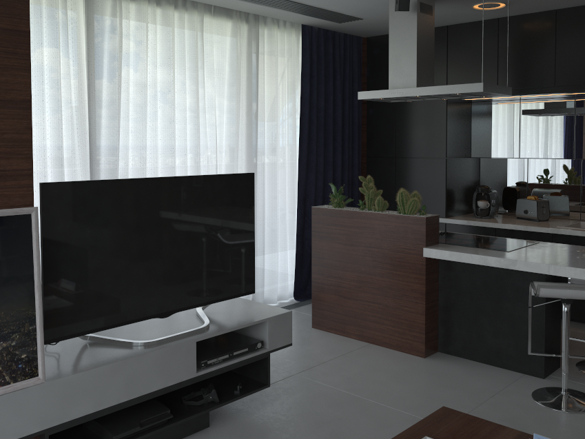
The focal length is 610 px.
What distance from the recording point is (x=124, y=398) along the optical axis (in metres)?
2.79

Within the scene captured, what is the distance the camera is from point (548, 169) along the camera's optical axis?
5.63 metres

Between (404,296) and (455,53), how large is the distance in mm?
2469

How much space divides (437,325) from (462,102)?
2.46 meters

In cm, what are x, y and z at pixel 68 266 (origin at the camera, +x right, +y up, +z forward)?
(-99, -20, 275)

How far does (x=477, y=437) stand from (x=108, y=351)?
164 cm

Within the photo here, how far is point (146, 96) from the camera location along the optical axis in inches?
174

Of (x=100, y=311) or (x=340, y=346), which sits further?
(x=340, y=346)

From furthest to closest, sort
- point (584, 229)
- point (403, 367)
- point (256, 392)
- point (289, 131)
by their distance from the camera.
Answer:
1. point (289, 131)
2. point (584, 229)
3. point (403, 367)
4. point (256, 392)

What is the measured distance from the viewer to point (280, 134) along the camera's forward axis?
5514 millimetres

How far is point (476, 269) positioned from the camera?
405 centimetres

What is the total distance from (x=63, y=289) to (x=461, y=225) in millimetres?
3827

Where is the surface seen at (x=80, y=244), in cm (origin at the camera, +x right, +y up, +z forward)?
(-95, -11, 278)

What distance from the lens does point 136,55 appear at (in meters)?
4.39

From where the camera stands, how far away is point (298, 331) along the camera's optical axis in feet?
15.8

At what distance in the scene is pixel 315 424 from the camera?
325 cm

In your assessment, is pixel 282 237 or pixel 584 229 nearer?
pixel 584 229

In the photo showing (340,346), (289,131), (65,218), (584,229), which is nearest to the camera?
(65,218)

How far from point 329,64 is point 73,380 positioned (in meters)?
4.05

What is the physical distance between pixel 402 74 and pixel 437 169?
1.47 m

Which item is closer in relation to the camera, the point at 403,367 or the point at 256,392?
the point at 256,392

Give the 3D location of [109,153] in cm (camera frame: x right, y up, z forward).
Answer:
(-128, 47, 428)

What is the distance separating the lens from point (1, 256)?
238 cm
